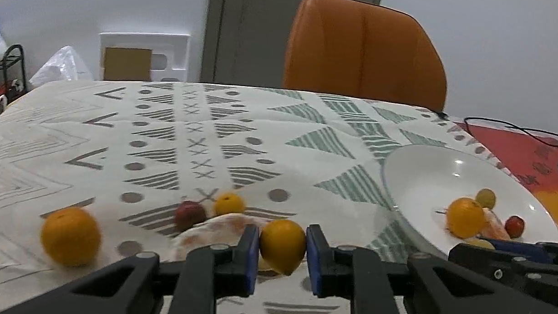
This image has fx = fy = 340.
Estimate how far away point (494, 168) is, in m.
0.356
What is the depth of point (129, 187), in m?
0.266
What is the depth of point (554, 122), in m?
0.769
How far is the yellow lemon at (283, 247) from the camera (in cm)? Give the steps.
Actual span ~ 2.3 cm
Edges: (283, 219), (283, 274)
Apparent span = 274 - 219 = 55 px
Distance = focal length * actual span / apparent span = 340 * 2.3 / 55 = 14.2 cm
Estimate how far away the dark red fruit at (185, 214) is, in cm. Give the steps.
Actual span ~ 2.6 cm
Edges: (173, 221), (204, 206)
Apparent span = sqrt((204 - 173)**2 + (221 - 206)**2) = 34 px
Distance = focal length * actual span / apparent span = 340 * 2.6 / 34 = 26.0 cm
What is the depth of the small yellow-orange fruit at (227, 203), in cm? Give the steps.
Actual span ~ 2.4 cm
Edges: (213, 205), (244, 201)
Apparent span = sqrt((244 - 213)**2 + (205 - 201)**2) = 31 px
Distance = focal length * actual span / apparent span = 340 * 2.4 / 31 = 26.3 cm
